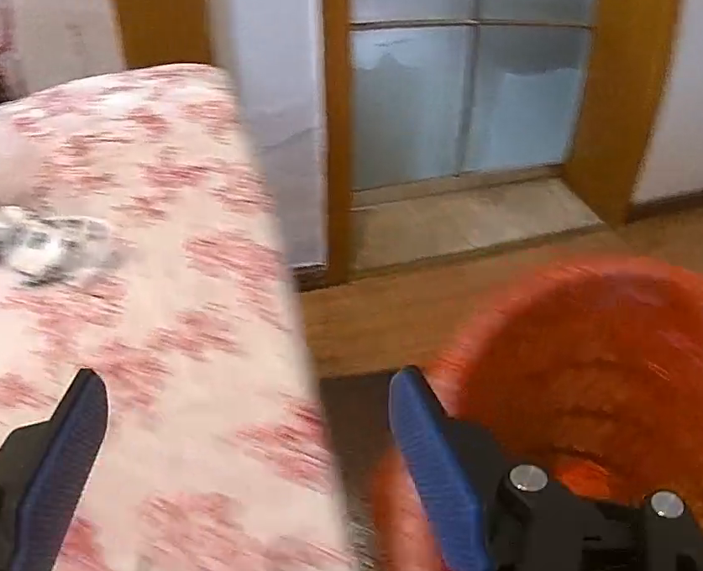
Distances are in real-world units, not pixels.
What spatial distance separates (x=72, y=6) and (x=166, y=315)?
2.526 feet

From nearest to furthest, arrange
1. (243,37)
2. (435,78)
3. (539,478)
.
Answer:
(539,478)
(243,37)
(435,78)

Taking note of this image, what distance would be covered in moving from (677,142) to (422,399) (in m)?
1.783

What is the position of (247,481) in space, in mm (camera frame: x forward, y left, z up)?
(174, 35, -71)

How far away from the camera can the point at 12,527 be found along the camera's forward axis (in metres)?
0.059

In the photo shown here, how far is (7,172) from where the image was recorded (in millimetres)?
258

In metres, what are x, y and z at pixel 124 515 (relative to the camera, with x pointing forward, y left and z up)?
(0.158, 0.076, -0.084)

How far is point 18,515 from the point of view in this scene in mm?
61

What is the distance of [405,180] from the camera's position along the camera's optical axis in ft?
5.196

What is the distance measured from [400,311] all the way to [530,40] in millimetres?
892

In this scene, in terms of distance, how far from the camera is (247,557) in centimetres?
15.3

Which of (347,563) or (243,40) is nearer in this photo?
(347,563)

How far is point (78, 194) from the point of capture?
298 mm

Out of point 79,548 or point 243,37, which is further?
point 243,37

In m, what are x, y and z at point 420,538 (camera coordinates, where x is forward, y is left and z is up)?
(0.171, -0.028, -0.091)

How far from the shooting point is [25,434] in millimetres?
79

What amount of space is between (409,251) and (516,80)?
62.9 cm

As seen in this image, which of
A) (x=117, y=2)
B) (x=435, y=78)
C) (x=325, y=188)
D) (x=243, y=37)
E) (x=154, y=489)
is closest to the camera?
(x=154, y=489)

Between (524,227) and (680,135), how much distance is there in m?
0.661

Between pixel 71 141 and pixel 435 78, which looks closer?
pixel 71 141

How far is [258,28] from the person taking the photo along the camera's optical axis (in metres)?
0.844

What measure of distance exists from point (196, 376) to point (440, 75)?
1350 millimetres

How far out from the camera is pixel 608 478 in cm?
36.6
